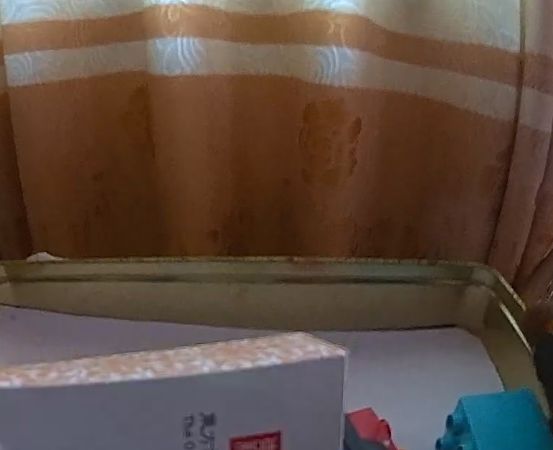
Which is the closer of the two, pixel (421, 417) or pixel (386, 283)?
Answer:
pixel (421, 417)
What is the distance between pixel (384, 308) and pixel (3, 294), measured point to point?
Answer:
approximately 215 mm
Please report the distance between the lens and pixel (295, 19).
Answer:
approximately 378 mm
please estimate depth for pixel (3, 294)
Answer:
approximately 210 mm
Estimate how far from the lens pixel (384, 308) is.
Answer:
approximately 236 mm
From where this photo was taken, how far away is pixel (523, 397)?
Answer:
approximately 155 mm
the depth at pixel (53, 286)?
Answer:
approximately 217 mm
